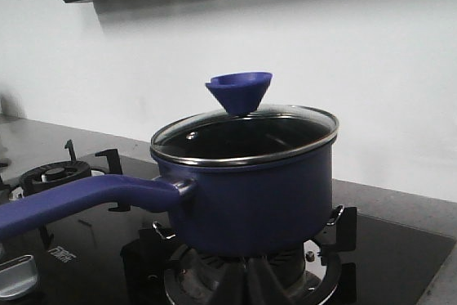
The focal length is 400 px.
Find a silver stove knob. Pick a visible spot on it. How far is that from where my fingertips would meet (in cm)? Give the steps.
Where the fingertips would meet: pixel (249, 290), depth ≈ 11.7 cm
Silver stove knob: pixel (14, 278), depth ≈ 39.7 cm
Forward = object depth - fingertip depth = 39.7 - 11.7 = 28.0 cm
Right of the fingertips ≈ -23.0 cm
Down from the fingertips ≈ 6.3 cm
Straight-line distance = sqrt(forward^2 + right^2 + down^2) = sqrt(28.0^2 + (-23.0)^2 + 6.3^2) = 36.8 cm
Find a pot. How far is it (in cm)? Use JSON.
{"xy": [242, 186], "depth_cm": 30.0}
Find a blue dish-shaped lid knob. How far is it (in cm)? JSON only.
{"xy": [239, 91], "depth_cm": 33.9}
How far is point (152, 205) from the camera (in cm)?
28.6
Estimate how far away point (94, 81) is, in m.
0.983
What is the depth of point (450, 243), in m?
0.439
